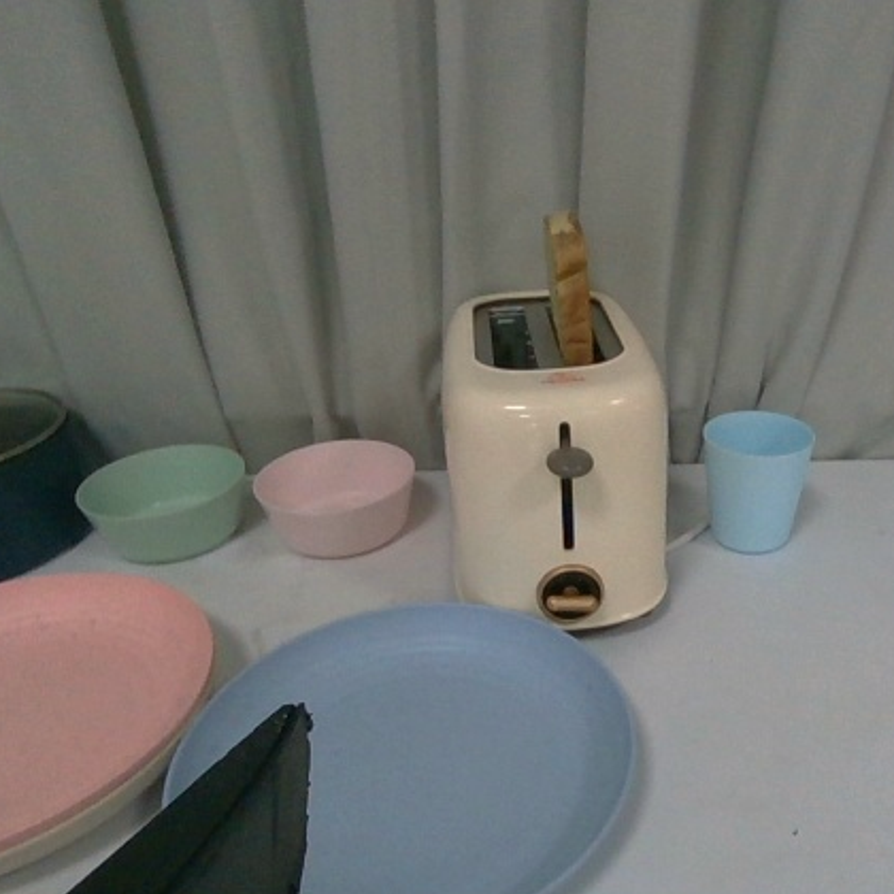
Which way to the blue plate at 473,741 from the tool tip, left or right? Left
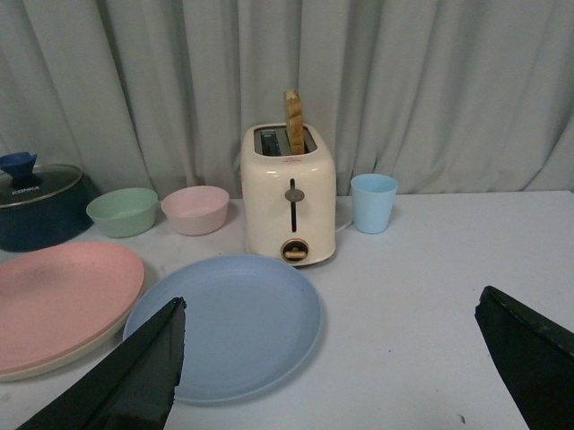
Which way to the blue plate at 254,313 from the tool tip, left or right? Left
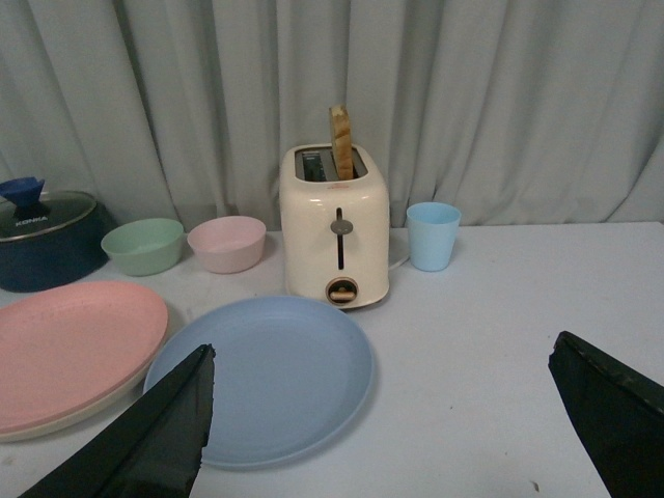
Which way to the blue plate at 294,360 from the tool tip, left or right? Left
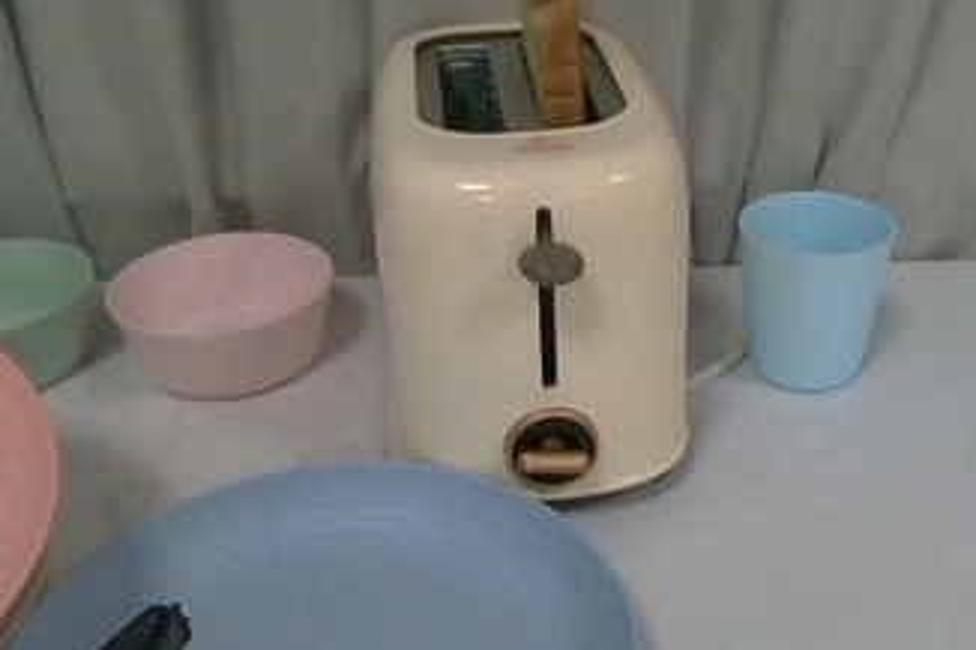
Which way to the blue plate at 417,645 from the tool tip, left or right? Left
